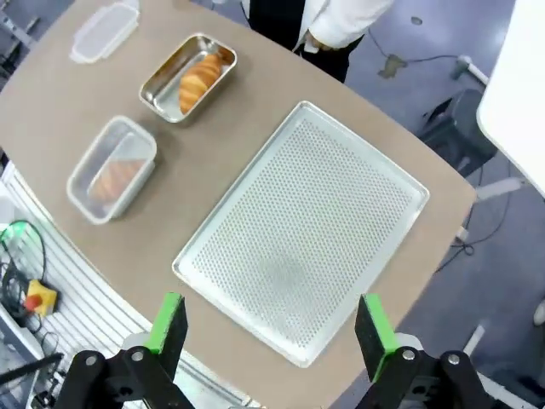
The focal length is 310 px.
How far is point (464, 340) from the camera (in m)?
1.35
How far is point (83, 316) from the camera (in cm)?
67.5
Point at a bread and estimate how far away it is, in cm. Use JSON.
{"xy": [205, 72], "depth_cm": 54.9}
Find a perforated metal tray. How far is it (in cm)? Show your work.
Location: (301, 234)
Endpoints: (236, 321), (371, 146)
Span in pixels = √((371 − 236)² + (321 − 146)²) = 221 px
Actual span ≈ 40.8 cm
Depth = focal length × actual span ÷ span in pixels = 310 × 40.8 ÷ 221 = 57.2 cm
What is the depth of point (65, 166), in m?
0.58
